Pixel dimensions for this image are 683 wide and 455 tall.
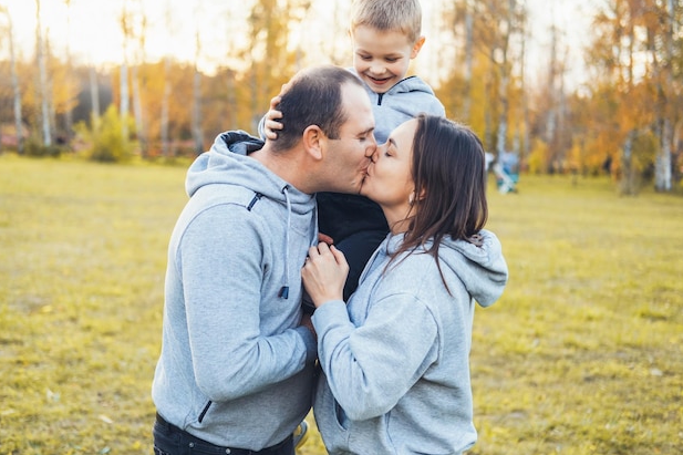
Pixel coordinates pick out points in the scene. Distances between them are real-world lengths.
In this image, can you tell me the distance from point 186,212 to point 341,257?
0.53m

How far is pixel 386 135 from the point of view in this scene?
2.86 meters

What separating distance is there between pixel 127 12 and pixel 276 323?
4170cm

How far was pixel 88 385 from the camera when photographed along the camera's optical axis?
5259mm

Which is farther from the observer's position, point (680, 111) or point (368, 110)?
point (680, 111)

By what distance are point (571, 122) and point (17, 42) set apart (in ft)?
124

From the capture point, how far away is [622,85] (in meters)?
25.5

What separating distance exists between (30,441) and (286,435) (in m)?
2.75

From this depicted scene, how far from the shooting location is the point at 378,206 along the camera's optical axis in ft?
8.35

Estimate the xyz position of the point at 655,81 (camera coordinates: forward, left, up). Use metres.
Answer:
(24.17, -11.33, 5.27)

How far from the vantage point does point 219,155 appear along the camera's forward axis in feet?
7.19

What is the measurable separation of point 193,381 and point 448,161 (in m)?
1.07

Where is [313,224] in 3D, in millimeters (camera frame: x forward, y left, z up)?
(2342, 96, 12)

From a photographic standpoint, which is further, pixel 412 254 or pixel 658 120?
pixel 658 120

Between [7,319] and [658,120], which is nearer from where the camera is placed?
[7,319]

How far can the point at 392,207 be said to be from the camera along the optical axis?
2277 mm

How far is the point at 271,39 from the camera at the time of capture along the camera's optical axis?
3782cm

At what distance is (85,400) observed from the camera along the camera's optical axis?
4.97 metres

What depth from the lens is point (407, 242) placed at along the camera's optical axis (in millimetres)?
2101

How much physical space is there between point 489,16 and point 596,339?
1077 inches

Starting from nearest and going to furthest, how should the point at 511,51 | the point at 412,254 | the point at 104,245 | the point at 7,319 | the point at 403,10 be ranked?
the point at 412,254 < the point at 403,10 < the point at 7,319 < the point at 104,245 < the point at 511,51

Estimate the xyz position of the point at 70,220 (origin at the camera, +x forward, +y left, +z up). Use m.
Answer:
(12.89, 5.20, 0.13)

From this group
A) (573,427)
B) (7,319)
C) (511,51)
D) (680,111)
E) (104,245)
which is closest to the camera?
(573,427)
